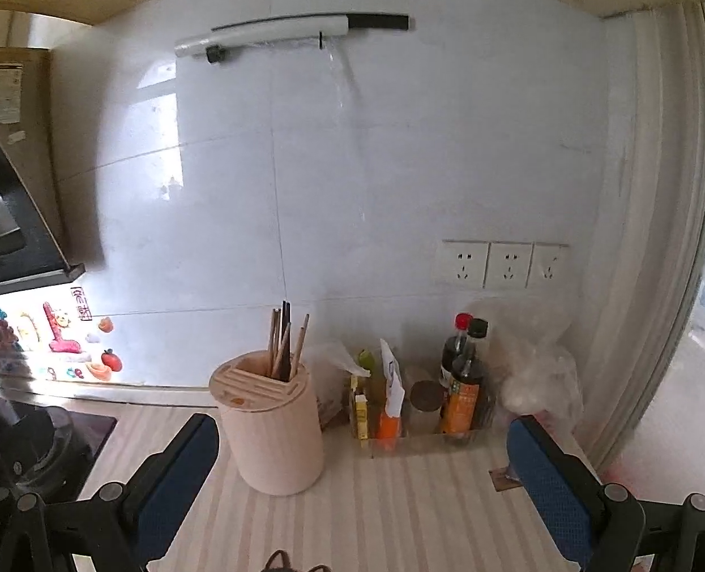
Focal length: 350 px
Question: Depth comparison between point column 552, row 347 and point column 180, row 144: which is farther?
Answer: point column 552, row 347

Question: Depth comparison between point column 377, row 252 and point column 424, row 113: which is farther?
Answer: point column 377, row 252

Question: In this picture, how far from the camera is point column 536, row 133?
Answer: 18.6 inches

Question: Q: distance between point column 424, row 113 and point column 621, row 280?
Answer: 17.2 inches

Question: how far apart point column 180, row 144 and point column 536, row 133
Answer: 22.1 inches

